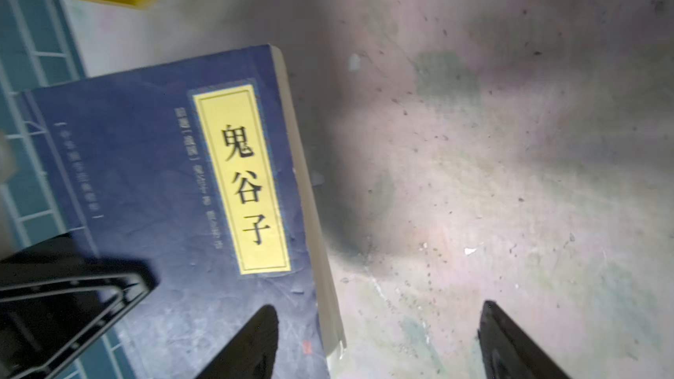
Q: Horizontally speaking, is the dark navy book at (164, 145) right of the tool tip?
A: no
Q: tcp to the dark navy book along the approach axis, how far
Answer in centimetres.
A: 5.8
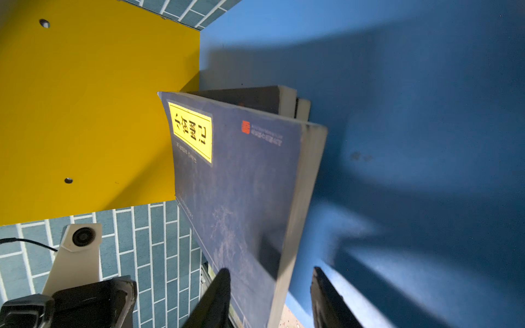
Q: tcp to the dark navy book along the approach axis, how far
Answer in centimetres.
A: 2.6
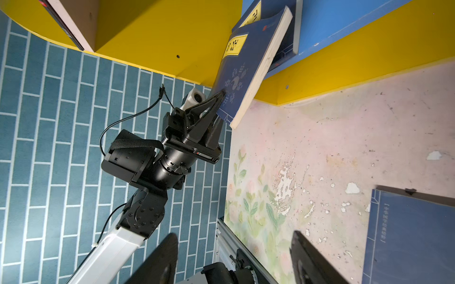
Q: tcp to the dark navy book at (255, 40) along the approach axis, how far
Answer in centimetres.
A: 17.9
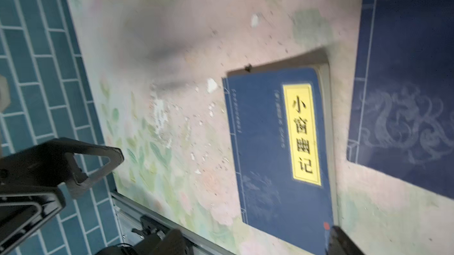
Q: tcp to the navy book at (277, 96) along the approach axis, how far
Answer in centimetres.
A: 14.0
